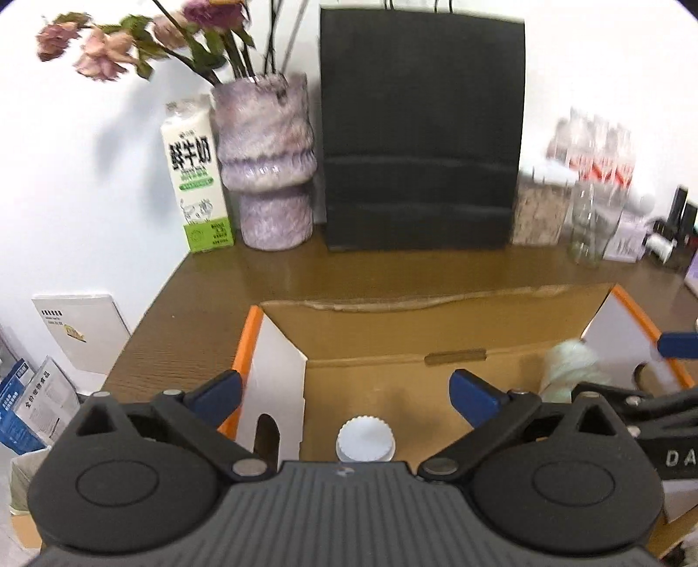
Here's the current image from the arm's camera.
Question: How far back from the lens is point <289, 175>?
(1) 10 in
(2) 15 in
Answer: (2)

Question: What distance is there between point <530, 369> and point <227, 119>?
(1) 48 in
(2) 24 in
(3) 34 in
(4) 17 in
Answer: (4)

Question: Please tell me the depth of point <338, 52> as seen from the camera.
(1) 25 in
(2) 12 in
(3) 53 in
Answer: (2)

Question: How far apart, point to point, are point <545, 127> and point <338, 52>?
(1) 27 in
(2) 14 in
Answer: (2)

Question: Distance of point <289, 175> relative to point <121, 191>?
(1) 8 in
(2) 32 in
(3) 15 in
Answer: (3)

